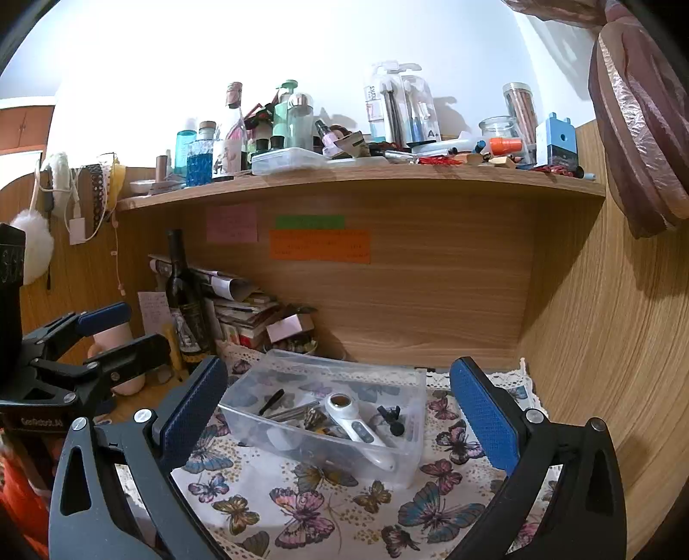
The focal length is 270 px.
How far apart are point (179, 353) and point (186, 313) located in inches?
5.41

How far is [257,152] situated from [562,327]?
0.508m

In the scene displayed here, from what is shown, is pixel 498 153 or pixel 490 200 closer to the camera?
pixel 498 153

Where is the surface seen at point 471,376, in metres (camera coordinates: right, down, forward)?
(0.051, 0.035, 0.089)

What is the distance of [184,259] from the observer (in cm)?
41.2

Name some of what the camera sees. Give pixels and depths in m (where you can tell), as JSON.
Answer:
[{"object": "wood panel", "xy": [603, 345]}, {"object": "black clip", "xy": [271, 401], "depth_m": 0.397}]

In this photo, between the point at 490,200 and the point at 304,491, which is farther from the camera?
the point at 490,200

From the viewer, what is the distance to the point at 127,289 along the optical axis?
422 millimetres

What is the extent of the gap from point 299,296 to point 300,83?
1.522 ft

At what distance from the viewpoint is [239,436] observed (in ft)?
0.997

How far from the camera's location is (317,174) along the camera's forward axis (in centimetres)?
25.8

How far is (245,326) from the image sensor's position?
0.478 metres

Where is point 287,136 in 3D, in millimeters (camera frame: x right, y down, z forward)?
(-79, -230, 360)

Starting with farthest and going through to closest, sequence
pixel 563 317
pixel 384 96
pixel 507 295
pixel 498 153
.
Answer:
pixel 507 295, pixel 384 96, pixel 563 317, pixel 498 153

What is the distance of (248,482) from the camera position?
24.4 cm

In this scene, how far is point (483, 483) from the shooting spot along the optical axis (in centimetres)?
21.7

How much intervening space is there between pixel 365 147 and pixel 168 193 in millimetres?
290

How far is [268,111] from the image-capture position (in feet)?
1.294
